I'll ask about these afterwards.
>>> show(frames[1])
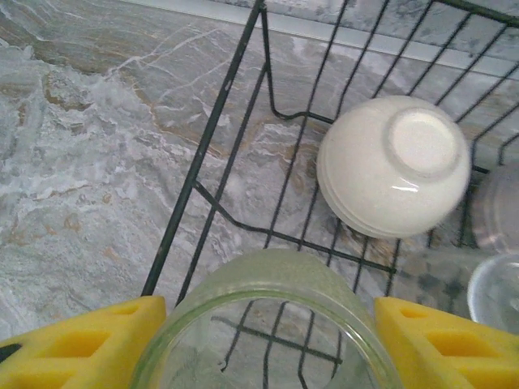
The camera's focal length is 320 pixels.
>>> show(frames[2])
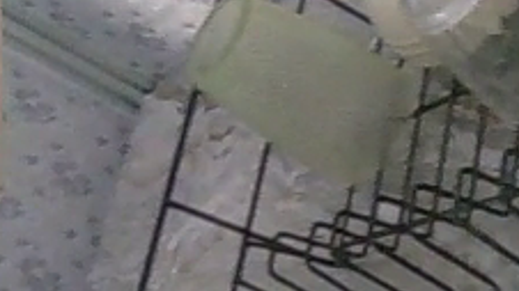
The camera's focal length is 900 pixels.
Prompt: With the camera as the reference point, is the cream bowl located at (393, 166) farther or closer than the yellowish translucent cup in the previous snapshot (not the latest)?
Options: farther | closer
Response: farther

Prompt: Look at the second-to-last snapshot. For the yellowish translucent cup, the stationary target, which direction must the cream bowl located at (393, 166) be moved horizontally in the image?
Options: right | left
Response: left

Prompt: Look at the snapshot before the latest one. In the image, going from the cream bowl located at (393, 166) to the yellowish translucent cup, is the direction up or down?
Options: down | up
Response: down

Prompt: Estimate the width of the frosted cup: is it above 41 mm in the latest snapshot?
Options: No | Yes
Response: Yes

